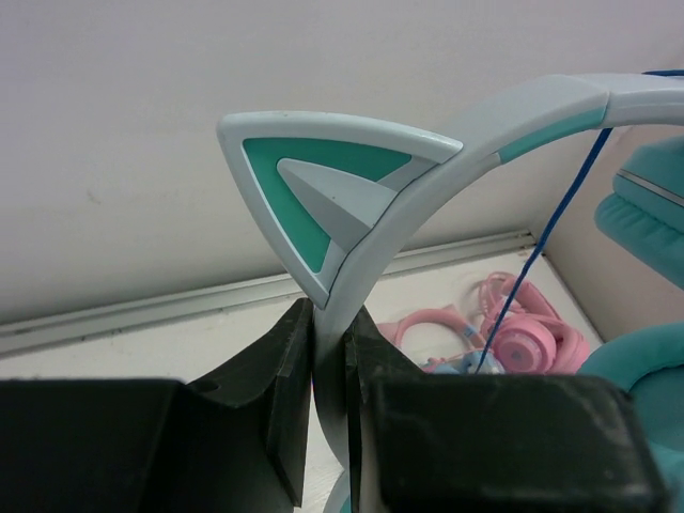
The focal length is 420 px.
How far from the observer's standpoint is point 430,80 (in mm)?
522

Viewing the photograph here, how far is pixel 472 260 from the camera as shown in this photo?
887mm

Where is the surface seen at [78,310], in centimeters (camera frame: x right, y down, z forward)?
(-40.9, 7.4, 63.5)

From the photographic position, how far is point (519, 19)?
1.617 feet

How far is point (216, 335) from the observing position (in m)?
0.643

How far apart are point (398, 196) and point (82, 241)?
1.830ft

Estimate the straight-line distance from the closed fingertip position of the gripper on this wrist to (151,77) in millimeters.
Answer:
358

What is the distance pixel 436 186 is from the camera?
0.095 metres

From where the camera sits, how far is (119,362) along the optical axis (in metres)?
0.584

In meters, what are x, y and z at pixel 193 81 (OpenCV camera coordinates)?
(-0.151, -0.180, 0.413)

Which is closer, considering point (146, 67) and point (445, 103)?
point (146, 67)

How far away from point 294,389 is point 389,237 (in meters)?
0.042

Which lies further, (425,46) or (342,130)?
(425,46)

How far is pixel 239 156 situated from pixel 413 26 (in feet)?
1.416

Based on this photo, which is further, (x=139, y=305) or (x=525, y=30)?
(x=139, y=305)

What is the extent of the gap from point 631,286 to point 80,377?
984 mm

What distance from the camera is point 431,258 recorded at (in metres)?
0.863

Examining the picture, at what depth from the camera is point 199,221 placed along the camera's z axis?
23.05 inches

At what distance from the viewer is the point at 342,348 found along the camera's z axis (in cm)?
11.3

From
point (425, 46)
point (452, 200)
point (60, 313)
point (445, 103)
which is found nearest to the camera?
point (425, 46)

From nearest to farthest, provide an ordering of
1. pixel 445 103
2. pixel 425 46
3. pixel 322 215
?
pixel 322 215
pixel 425 46
pixel 445 103

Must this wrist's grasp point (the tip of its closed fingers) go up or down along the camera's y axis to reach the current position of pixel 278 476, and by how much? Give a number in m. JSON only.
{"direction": "down", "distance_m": 0.023}

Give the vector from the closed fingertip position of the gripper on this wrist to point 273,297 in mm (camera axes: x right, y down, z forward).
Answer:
(-117, 44, 567)

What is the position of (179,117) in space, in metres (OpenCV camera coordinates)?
(-0.176, -0.154, 0.439)

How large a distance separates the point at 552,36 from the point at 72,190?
0.616 m

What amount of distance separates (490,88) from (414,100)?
0.118 m

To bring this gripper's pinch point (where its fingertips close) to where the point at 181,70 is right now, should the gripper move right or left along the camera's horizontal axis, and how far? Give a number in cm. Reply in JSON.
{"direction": "left", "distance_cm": 15.2}
